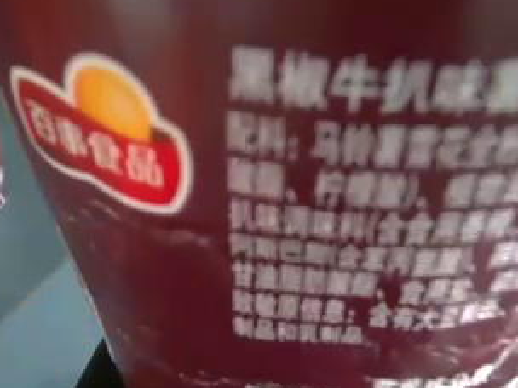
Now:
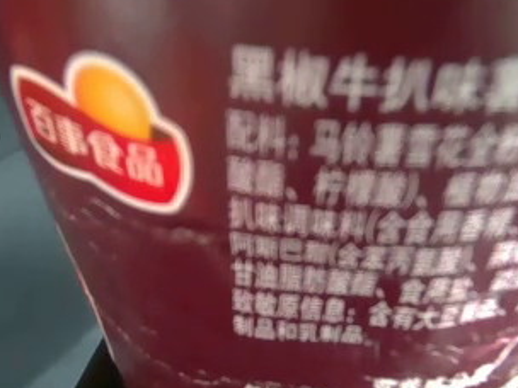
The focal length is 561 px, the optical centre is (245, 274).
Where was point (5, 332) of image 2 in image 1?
out of view
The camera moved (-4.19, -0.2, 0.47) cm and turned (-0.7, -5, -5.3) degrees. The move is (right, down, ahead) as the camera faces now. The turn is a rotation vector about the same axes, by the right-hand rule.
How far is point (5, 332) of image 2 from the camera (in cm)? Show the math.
Match in image 1: out of view, so can't triangulate
Depth by eye ~ 27.8 cm
